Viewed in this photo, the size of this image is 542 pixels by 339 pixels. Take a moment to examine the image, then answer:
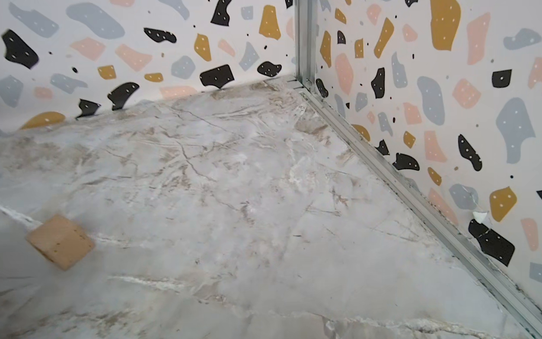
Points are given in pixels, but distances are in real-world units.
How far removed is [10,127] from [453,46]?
0.603m

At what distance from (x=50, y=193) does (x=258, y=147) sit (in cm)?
23.4

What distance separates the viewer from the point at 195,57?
0.529 meters

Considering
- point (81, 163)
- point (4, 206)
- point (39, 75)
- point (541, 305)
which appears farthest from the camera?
point (39, 75)

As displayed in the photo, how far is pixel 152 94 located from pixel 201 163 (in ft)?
0.688

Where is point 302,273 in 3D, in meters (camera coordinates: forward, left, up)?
(0.265, -0.031, -0.091)

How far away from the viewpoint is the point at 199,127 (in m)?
0.448

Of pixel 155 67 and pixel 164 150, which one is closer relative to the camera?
pixel 164 150

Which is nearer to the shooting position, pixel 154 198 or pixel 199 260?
pixel 199 260

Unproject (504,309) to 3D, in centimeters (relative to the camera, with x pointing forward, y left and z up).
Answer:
(21.7, -20.6, -11.5)

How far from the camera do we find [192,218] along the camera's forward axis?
32.5 cm

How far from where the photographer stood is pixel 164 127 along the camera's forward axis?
0.452 metres

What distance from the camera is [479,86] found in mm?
278

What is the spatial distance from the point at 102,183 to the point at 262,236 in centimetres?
20.2

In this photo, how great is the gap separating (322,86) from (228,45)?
0.599ft

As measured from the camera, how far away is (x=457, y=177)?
0.325 m

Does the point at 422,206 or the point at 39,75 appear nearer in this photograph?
the point at 422,206

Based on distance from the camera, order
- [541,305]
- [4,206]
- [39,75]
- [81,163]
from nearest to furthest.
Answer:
[541,305]
[4,206]
[81,163]
[39,75]

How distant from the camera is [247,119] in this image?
1.511 ft

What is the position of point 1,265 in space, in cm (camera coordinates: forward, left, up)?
(30.2, 23.7, -8.3)

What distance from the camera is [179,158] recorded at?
400 mm

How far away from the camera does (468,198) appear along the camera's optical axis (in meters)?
0.315

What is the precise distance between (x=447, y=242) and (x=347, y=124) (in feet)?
0.940
